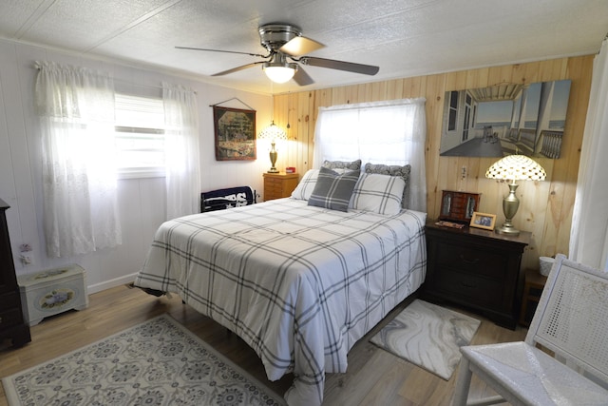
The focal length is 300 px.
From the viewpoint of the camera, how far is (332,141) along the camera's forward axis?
377 cm

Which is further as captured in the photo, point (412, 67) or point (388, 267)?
point (412, 67)

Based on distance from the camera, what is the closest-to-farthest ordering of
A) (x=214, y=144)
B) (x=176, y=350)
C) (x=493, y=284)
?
(x=176, y=350) → (x=493, y=284) → (x=214, y=144)

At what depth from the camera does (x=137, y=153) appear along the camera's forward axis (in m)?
3.09

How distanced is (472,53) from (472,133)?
0.70m

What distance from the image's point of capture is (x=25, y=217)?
2475 mm

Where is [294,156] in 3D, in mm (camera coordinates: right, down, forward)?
(-127, -655, 4266)

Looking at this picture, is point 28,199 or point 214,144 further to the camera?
point 214,144

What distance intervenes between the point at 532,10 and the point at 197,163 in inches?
123

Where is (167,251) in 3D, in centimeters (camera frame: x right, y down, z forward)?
(-107, 38, 237)

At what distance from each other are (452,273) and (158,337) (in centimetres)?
246

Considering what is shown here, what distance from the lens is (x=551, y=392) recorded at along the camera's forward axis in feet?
3.86

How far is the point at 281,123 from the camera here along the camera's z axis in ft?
14.3

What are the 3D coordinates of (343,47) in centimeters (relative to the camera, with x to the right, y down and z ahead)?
(31, -121, 235)

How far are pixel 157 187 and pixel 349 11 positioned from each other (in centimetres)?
257

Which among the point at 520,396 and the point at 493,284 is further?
the point at 493,284

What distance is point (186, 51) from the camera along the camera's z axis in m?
2.49

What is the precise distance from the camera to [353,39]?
2182mm

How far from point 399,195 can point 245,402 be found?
2126 mm

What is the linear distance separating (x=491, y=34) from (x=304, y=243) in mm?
1876

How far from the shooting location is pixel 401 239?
2.43 m

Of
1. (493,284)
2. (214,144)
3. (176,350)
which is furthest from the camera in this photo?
(214,144)

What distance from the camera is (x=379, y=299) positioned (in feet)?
7.09
